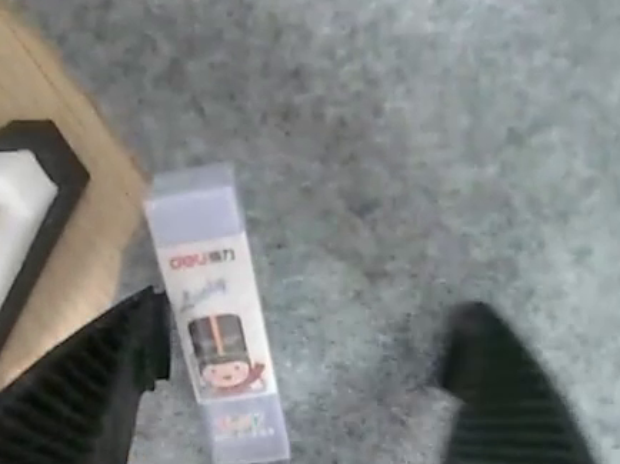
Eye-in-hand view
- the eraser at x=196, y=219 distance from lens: 11.8 cm
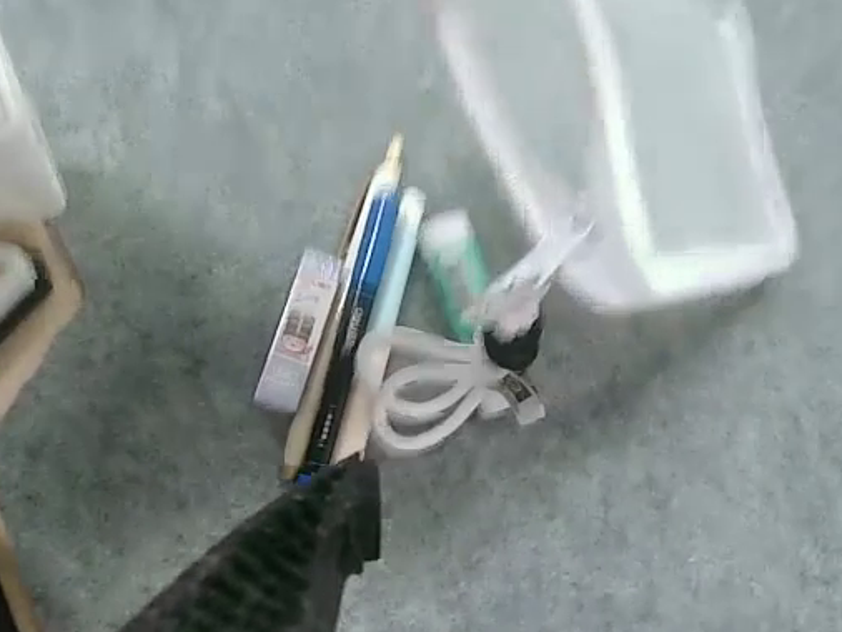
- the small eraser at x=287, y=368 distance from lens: 27.4 cm
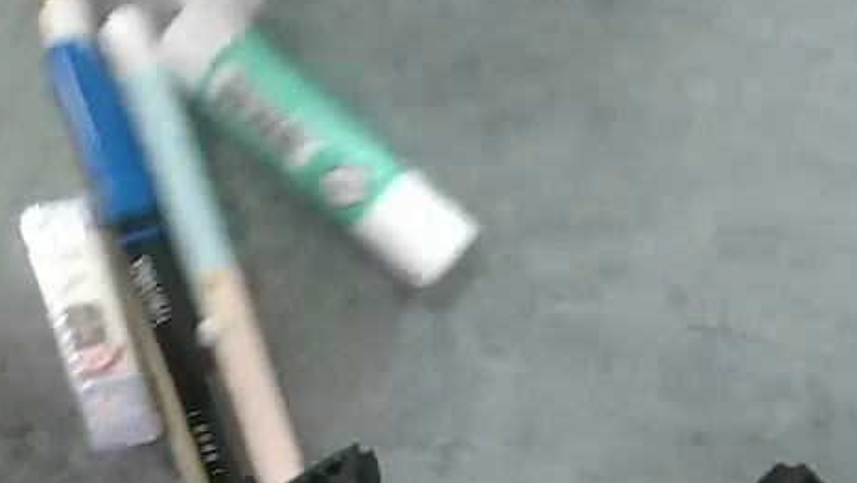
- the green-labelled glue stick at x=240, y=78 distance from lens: 18.6 cm
